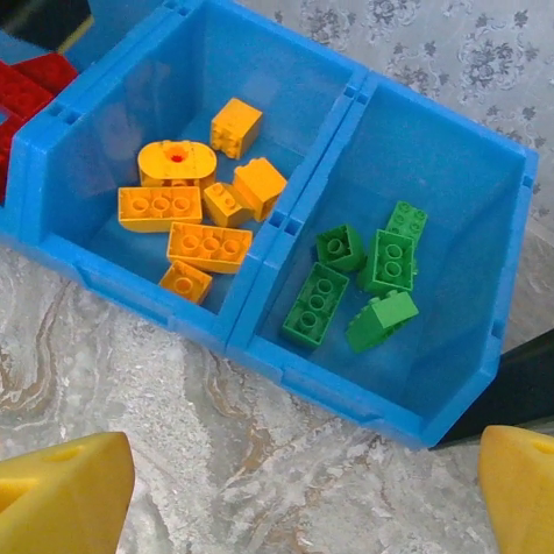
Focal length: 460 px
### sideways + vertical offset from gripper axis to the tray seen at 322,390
The gripper should go 14 millimetres right and 125 millimetres down.

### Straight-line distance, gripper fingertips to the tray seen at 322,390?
About 215 millimetres straight-line.

